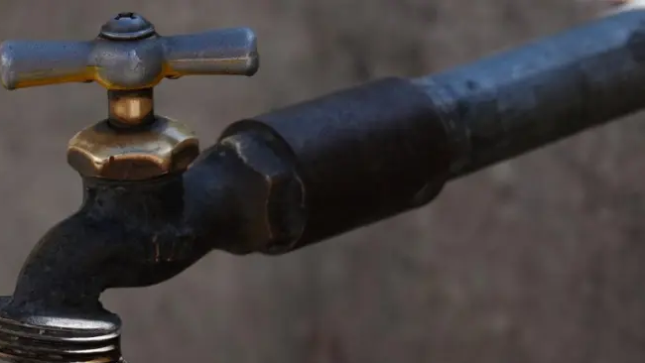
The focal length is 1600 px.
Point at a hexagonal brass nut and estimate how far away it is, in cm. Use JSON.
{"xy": [132, 151], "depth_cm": 29.8}
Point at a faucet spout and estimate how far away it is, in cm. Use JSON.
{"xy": [92, 268], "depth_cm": 29.9}
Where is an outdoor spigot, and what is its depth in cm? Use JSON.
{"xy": [112, 189], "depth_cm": 30.3}
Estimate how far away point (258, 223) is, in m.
0.303
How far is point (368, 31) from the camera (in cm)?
49.4
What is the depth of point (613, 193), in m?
0.489
